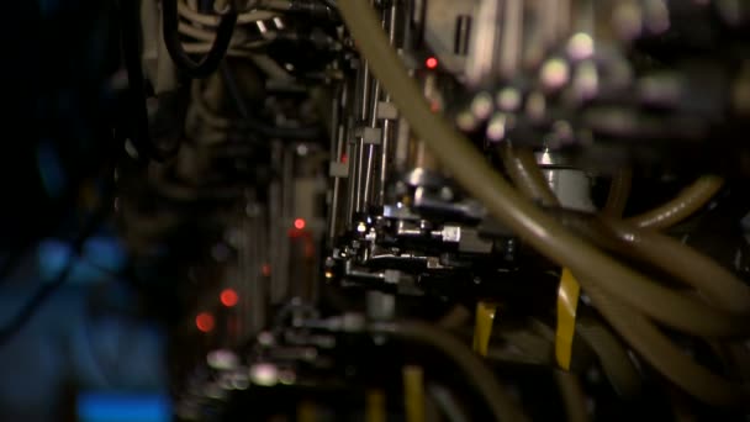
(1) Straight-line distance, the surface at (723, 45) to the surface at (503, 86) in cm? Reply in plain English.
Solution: approx 10.2 centimeters
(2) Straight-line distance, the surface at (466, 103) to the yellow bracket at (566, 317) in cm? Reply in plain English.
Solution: approx 16.0 centimeters
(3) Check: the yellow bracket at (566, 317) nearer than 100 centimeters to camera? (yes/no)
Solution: Yes.
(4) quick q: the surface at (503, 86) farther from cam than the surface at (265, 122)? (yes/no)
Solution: No.
